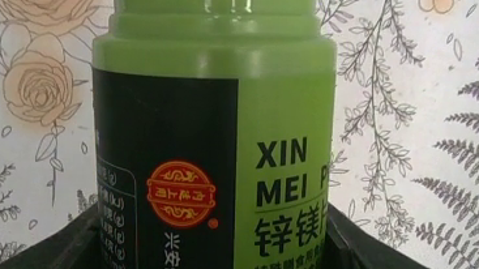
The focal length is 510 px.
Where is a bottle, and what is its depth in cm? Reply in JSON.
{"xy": [212, 209], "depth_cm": 8.6}
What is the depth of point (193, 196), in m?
0.086
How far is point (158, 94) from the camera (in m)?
0.085
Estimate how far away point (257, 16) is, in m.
0.085
